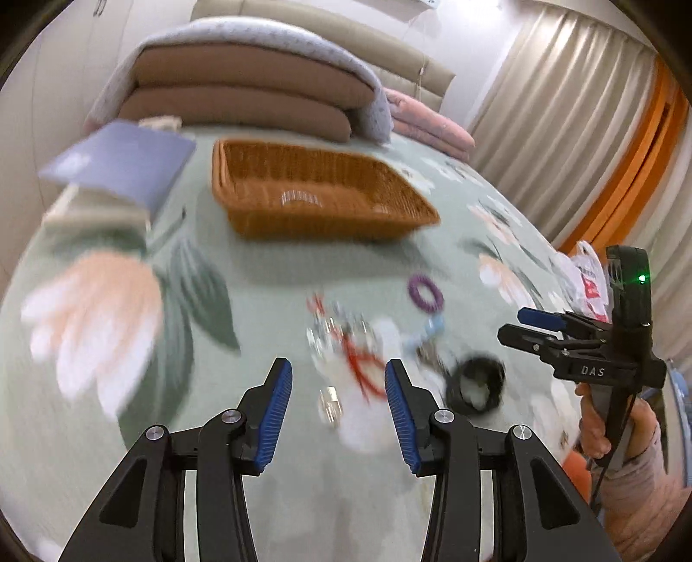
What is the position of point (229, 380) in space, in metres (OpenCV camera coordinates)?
(-0.081, 0.061, 0.177)

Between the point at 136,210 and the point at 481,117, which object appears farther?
the point at 481,117

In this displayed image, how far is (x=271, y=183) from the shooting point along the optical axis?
355 millimetres

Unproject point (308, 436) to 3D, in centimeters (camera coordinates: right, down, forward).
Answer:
(-2.3, 9.9, 17.0)

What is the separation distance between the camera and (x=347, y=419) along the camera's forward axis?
188mm

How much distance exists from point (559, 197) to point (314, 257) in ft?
6.376

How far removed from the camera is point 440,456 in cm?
6.4

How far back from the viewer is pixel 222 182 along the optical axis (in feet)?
0.730

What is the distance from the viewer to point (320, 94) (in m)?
0.551

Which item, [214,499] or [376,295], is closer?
[214,499]

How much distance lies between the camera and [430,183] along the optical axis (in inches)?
27.33

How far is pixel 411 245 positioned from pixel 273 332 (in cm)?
26.1

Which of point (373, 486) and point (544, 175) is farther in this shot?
point (544, 175)

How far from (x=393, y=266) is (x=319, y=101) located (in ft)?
1.803

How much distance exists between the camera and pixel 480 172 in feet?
6.237

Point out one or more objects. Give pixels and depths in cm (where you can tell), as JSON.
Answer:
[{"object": "plastic bag", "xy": [588, 281]}, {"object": "clear bead bracelet", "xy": [299, 199]}, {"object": "brown wicker basket", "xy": [320, 220], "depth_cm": 27.0}, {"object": "black band", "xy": [478, 363]}, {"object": "purple spiral ring", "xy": [412, 289]}, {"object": "lilac folder", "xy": [121, 164]}]

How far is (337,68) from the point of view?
0.514 metres

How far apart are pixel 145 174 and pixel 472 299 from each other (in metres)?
0.485
